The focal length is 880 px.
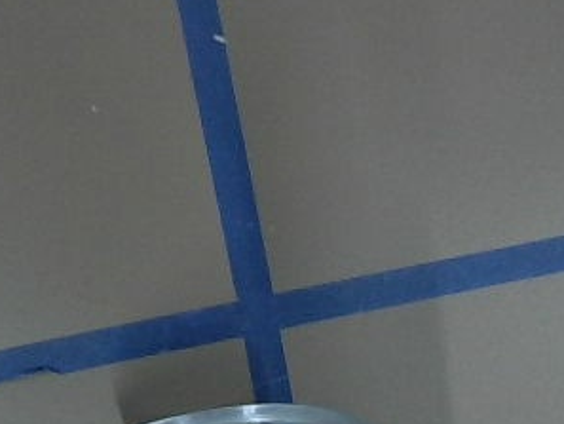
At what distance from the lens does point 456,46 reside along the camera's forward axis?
0.233m

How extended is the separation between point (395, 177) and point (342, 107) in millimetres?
23

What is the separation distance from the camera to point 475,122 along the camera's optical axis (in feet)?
0.773

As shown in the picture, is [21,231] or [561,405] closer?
[21,231]

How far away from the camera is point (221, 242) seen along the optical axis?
8.95 inches

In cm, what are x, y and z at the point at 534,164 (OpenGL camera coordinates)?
(6.6, 1.2, -23.9)

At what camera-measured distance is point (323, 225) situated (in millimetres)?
231

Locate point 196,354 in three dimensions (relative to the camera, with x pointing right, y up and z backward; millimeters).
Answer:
(-22, -37, -229)

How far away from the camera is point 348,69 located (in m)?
0.229

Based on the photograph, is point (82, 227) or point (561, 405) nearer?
point (82, 227)

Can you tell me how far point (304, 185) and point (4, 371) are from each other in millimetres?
91

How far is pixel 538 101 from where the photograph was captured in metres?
0.238

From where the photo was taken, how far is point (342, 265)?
0.766 feet

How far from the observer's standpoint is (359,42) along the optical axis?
229 millimetres

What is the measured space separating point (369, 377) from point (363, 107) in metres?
0.071

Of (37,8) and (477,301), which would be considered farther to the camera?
(477,301)

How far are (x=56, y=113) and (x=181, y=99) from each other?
3.1 cm

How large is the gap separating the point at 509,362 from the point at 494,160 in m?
0.055

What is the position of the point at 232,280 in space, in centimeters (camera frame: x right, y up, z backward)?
(-1.3, -1.8, -22.9)

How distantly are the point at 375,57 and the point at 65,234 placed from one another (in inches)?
3.55

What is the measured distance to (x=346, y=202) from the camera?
232 mm
